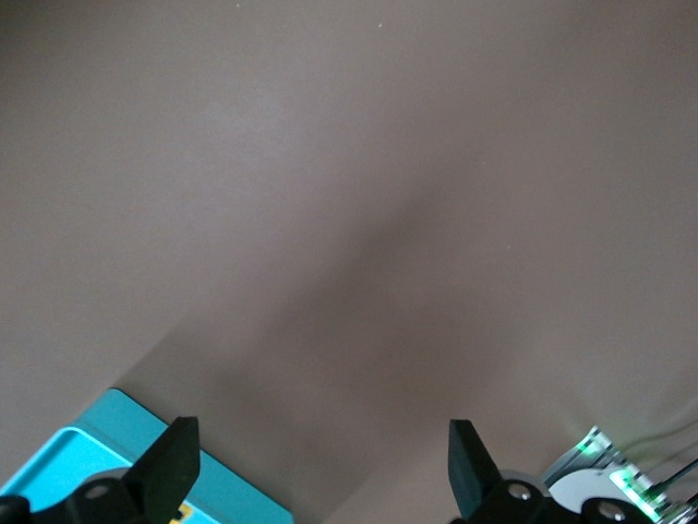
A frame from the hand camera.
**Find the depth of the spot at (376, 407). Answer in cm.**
56.4 cm

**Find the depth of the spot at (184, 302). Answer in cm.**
49.6 cm

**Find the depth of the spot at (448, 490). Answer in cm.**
61.0 cm

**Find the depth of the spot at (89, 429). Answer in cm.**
41.7 cm

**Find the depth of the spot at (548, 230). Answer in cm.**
54.9 cm

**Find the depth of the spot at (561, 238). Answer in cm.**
55.4 cm

